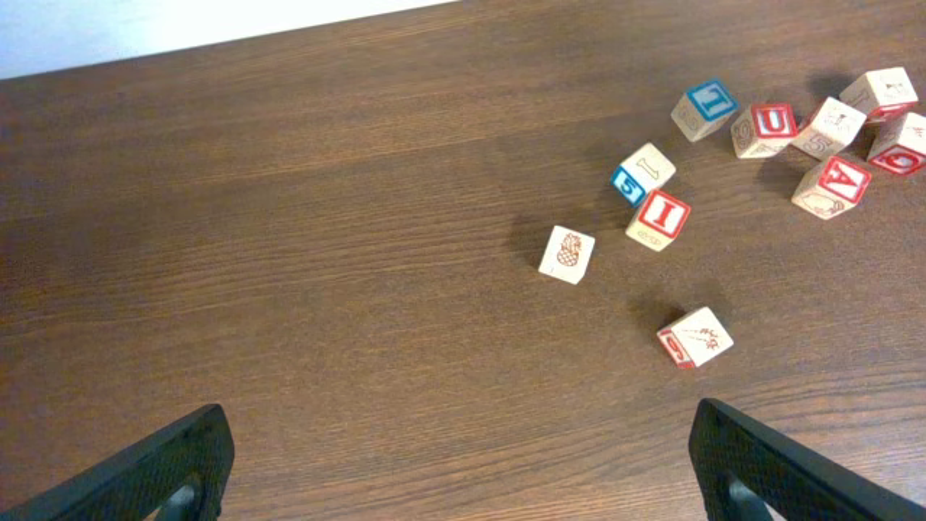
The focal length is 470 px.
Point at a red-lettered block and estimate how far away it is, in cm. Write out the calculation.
Position in the image: (899, 149)
Opposite edges: (896, 119), (896, 172)
Size in the image = 172 - 119 = 53 px
Physical size ≈ 4.1 cm
Depth = focal length · physical size / size in the image = 470 · 4.1 / 53 = 36.4 cm
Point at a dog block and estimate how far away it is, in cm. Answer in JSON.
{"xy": [834, 183], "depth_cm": 34.1}
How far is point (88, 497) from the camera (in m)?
0.060
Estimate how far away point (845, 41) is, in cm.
40.9
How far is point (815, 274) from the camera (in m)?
0.353
